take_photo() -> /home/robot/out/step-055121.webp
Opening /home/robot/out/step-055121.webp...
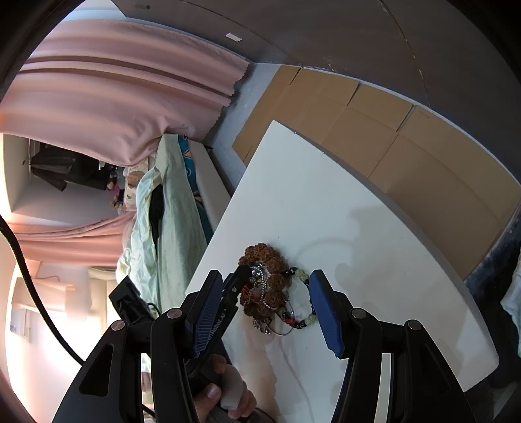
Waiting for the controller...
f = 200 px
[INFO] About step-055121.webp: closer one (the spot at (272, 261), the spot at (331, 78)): The spot at (272, 261).
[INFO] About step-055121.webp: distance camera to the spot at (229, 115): 1449 mm.
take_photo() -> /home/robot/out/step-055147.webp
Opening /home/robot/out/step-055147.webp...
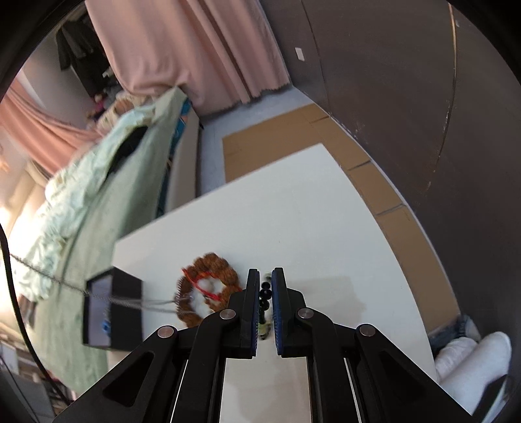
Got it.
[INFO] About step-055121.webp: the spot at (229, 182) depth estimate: 1266 mm.
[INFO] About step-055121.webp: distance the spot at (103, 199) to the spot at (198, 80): 1893 mm.
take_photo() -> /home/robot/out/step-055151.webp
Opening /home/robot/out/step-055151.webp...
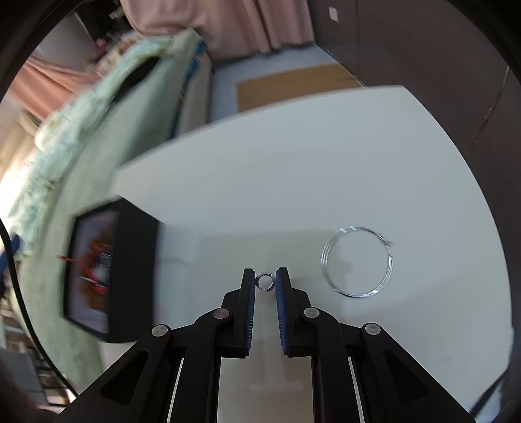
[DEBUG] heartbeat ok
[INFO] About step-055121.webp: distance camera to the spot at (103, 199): 1929 mm.
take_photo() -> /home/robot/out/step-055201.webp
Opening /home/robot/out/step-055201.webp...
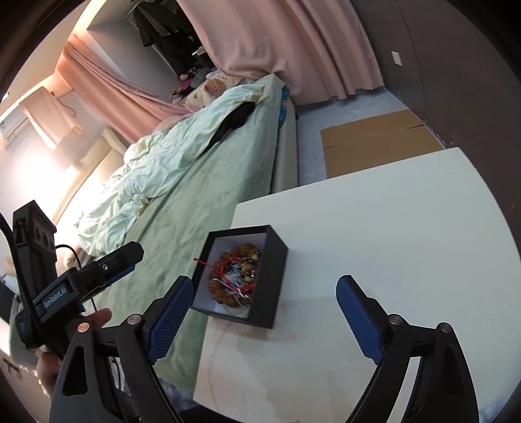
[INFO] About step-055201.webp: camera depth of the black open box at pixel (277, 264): 245 mm.
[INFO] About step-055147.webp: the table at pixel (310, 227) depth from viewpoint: 218 mm.
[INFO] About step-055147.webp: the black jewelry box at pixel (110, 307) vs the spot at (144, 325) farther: The spot at (144, 325).
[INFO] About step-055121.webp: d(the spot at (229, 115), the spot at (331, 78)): 980 mm.
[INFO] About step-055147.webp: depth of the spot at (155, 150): 661 mm.
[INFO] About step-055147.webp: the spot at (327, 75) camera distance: 742 mm.
